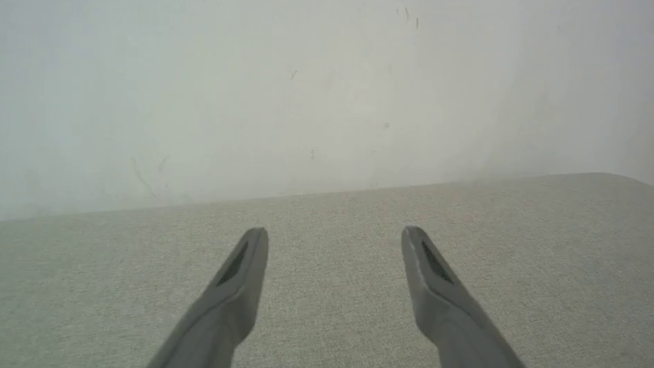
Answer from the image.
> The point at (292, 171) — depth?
571 millimeters, roughly.
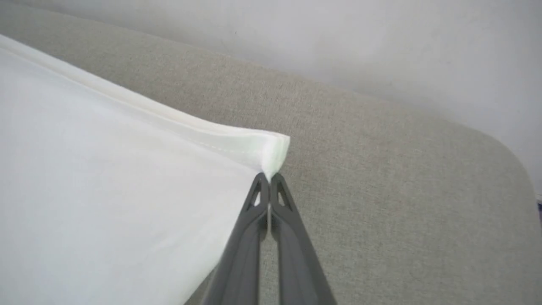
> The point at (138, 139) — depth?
200 millimeters, roughly.
